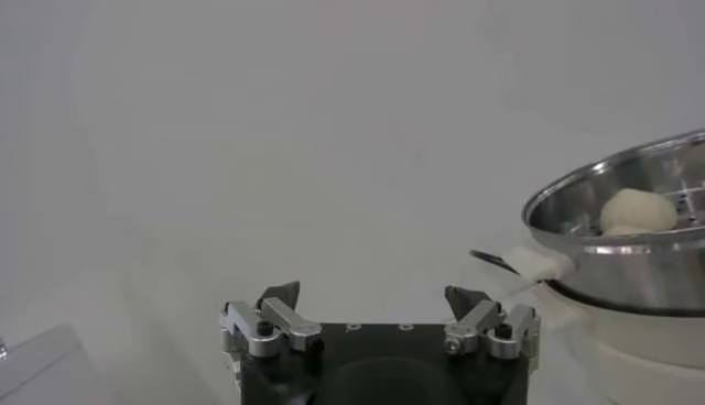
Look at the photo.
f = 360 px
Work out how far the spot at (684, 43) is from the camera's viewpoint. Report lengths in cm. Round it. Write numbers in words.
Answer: Sixty-three centimetres.
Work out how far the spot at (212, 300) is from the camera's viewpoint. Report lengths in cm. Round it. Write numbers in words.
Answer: Seventy-two centimetres.
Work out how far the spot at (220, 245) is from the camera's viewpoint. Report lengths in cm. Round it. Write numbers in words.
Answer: Seventy centimetres.
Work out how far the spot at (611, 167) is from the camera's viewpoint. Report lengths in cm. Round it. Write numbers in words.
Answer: Forty-nine centimetres.
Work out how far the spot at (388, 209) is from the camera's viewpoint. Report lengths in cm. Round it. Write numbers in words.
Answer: Sixty-eight centimetres.
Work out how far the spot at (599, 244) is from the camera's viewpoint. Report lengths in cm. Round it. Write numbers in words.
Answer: Thirty-two centimetres.
